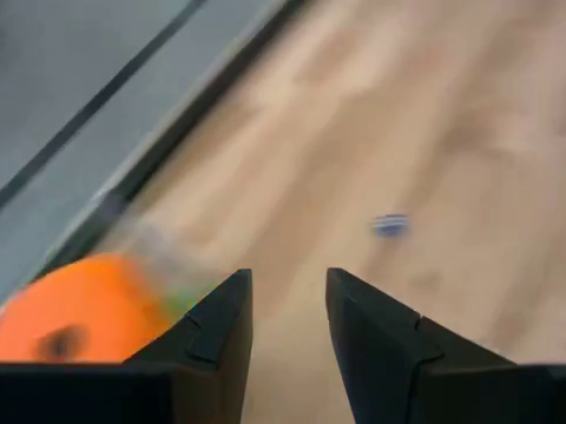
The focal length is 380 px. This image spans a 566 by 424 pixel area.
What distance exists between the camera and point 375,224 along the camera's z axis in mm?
352

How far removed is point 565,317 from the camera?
1.002 ft

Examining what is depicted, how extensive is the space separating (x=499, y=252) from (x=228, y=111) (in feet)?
0.983

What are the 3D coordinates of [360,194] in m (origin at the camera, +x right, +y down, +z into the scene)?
(0.072, -0.016, 0.367)

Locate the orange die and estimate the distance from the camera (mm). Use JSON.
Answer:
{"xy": [78, 324], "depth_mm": 168}

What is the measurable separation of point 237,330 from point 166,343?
14 millimetres

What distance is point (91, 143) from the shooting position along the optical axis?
1520mm

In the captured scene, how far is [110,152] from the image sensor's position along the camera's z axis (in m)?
1.486

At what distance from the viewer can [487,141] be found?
38.0 cm

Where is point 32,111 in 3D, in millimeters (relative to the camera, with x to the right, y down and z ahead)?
(-1133, -456, 1642)

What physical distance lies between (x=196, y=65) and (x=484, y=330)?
5.346 feet

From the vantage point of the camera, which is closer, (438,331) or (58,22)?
(438,331)

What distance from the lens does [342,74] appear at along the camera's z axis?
43.4 cm

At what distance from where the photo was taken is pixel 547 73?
408mm

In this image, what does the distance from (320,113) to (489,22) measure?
22.5 cm

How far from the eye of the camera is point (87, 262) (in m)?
0.185

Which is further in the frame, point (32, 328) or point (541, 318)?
point (541, 318)

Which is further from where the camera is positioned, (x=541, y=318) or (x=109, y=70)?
(x=109, y=70)
